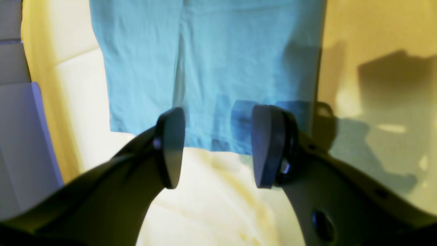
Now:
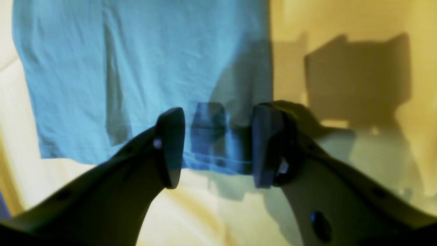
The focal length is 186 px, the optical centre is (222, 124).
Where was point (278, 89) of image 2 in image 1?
[321, 91]
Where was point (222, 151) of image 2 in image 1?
hidden
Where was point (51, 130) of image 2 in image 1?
[120, 109]
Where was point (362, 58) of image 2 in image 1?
[400, 70]
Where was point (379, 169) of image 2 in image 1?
[406, 165]
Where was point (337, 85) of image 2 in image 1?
[375, 91]
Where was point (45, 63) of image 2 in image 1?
[124, 56]
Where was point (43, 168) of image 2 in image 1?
[108, 141]
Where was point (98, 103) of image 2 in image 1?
[163, 90]
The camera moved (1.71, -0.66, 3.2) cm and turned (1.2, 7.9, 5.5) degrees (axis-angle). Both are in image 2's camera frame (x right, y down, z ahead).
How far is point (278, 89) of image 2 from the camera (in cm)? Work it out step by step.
In image 1: (321, 91)
Lens distortion: small
With the camera's turn undone = (321, 91) rotated by (-1.2, -7.9, -5.5) degrees = (287, 89)
Parallax in x = 287 - 278 = 9 px, too small to triangulate
Estimated depth ≈ 11.6 cm
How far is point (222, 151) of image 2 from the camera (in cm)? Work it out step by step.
In image 1: hidden, so can't triangulate
Estimated depth ≈ 13.9 cm
